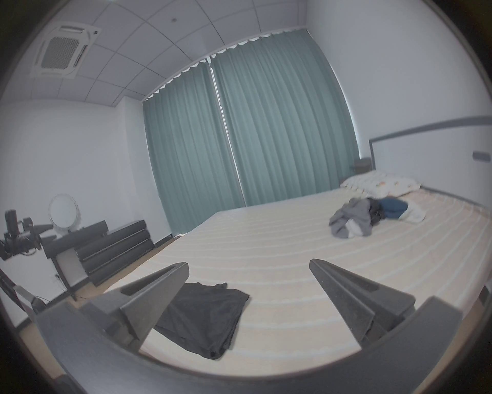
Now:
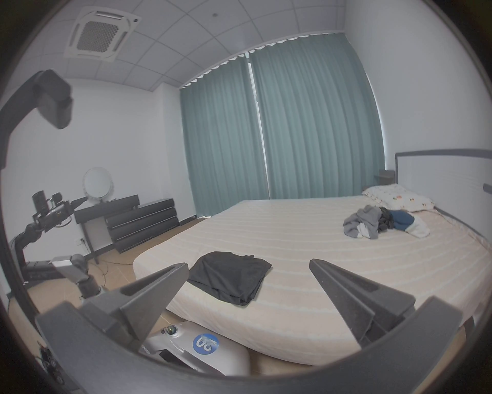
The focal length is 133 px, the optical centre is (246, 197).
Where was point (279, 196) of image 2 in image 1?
[255, 202]
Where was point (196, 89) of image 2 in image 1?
[159, 100]
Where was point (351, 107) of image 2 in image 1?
[318, 101]
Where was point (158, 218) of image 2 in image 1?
[131, 243]
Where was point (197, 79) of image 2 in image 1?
[160, 90]
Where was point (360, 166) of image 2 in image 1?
[334, 159]
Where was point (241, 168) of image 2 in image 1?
[211, 178]
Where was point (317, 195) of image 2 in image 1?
[295, 195]
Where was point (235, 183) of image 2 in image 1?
[207, 195]
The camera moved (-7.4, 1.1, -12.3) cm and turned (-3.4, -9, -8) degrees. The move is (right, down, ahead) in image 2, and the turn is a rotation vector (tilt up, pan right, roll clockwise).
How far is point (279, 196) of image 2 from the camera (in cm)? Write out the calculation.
Match in image 1: (255, 202)
Lens distortion: small
Corrected for the turn = (255, 202) rotated by (3.4, 9, 8) degrees = (276, 197)
Parallax in x = 276 - 279 = -3 px, too small to triangulate
Estimated depth ~ 193.1 cm
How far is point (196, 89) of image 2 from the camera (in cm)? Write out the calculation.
Match in image 1: (159, 100)
Lens distortion: too large to triangulate
Estimated depth ~ 208.1 cm
